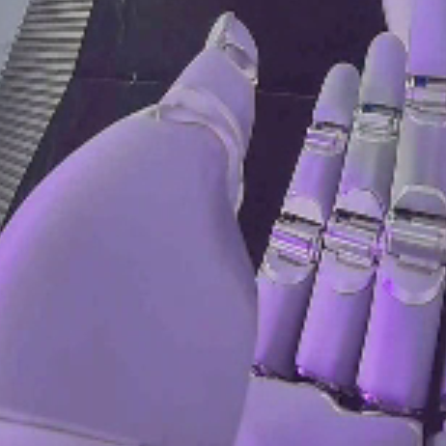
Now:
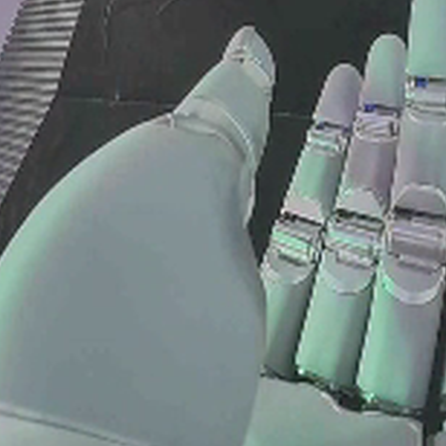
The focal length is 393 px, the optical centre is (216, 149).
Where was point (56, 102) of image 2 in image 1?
[73, 83]
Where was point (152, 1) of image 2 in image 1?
out of view
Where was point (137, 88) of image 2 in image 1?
[154, 68]
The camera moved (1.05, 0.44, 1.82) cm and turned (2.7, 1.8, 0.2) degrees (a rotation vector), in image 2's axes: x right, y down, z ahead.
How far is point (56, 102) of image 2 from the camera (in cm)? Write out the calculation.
Same point in image 1: (73, 83)
Lens distortion: too large to triangulate
Depth by eye ≈ 122.0 cm
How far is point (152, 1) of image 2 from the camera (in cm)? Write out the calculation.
Same point in image 1: out of view, so can't triangulate
Depth by eye ≈ 116.8 cm
